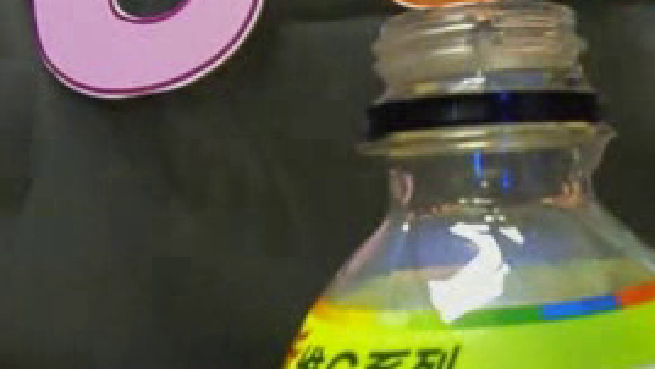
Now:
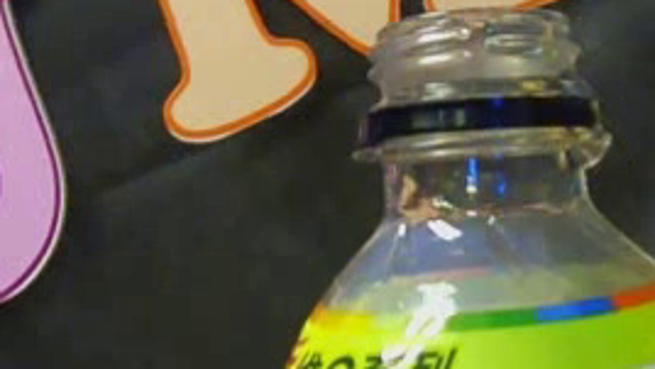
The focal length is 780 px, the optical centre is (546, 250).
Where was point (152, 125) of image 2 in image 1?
out of view
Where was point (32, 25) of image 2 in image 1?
out of view
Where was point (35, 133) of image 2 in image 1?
out of view
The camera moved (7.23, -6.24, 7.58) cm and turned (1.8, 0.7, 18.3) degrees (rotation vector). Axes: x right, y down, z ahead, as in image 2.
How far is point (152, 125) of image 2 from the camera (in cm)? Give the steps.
In image 1: out of view, so can't triangulate
Estimated depth: about 55.8 cm
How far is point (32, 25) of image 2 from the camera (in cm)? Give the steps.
In image 1: out of view, so can't triangulate
Estimated depth: about 53.3 cm
